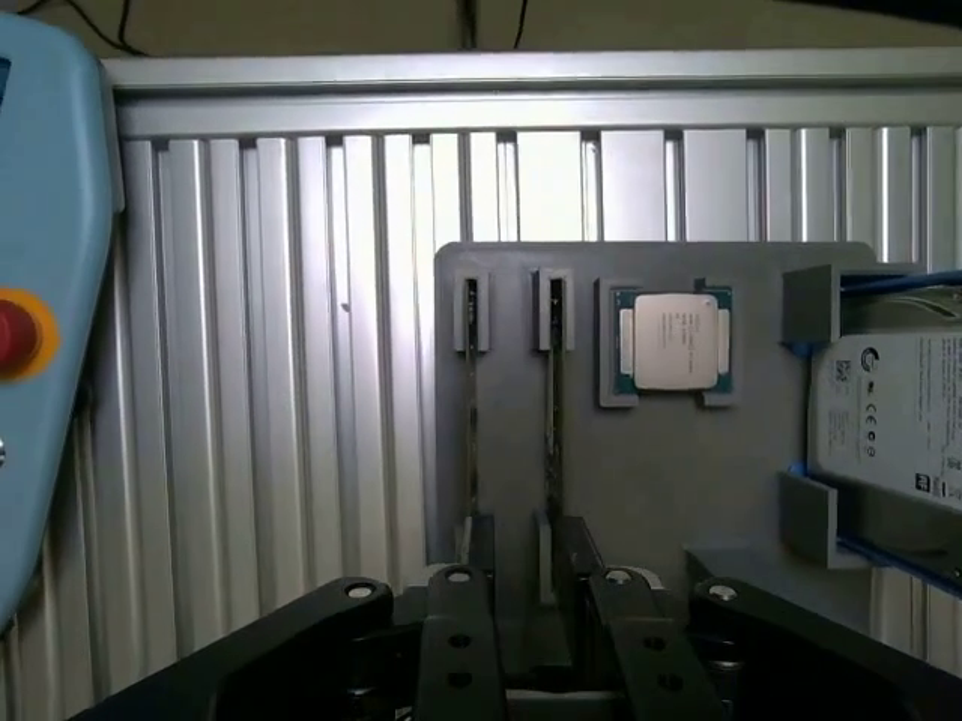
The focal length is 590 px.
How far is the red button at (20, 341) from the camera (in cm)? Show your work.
Real span ~ 2.5 cm
Endpoints: (20, 307), (20, 370)
Apparent span = 370 - 307 = 63 px
Distance = focal length * real span / apparent span = 590 * 2.5 / 63 = 23.4 cm
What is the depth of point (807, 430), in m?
0.277
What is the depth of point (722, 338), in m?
0.262
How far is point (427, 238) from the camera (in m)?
0.278
